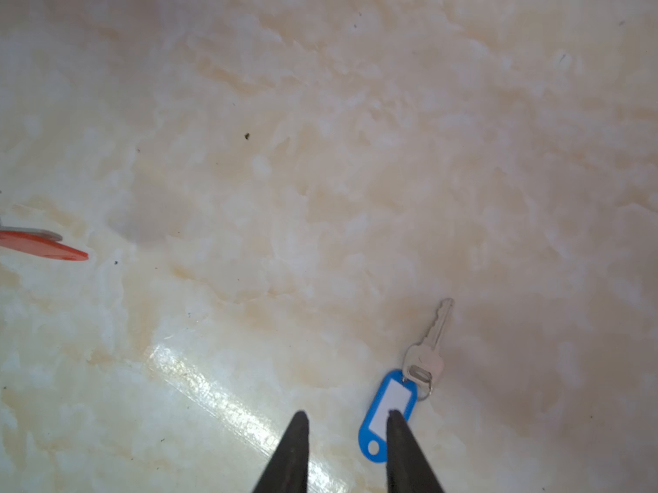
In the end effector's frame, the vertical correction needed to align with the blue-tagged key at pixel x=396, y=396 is 5.7 cm down.
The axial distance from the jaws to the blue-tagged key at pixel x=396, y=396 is 5.9 cm.
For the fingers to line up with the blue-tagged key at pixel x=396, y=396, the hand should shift 3.2 cm right.
